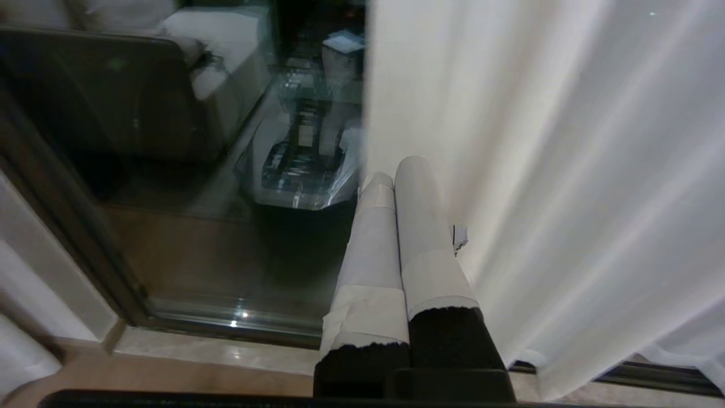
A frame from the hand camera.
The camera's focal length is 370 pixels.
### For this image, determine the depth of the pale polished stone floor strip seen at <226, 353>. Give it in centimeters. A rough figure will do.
110

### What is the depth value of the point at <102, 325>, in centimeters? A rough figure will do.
111

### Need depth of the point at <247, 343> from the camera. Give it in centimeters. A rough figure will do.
113

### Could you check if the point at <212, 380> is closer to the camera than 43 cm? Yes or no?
No

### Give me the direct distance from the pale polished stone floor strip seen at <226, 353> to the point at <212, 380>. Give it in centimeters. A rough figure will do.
8

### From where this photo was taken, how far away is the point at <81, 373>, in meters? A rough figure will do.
1.08

